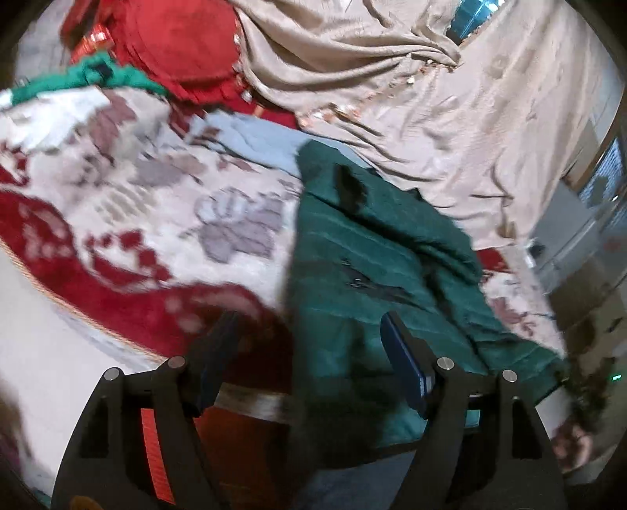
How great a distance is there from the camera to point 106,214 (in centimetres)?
21.2

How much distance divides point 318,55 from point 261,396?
693 mm

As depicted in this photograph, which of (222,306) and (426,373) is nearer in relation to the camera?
(426,373)

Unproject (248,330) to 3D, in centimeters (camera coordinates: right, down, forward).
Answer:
(-5.9, 7.0, 21.7)

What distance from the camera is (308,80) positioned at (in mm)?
487

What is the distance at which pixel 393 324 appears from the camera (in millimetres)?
101

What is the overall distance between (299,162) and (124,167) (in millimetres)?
327

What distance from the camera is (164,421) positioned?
4.6 cm

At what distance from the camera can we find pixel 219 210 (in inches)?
11.39

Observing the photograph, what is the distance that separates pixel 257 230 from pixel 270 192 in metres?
0.092

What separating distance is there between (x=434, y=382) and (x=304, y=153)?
0.452m

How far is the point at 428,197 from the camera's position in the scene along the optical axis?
65.6 centimetres

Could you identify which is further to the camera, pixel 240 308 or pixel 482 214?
pixel 482 214

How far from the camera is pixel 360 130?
556 mm

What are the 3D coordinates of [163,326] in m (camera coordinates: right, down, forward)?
(-0.142, 0.066, 0.195)

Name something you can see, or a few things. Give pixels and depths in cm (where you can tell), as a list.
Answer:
- dark green quilted jacket (376, 275): 27.8 cm
- green cloth (98, 75)

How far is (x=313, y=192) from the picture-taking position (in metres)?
0.368

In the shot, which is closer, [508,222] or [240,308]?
[240,308]
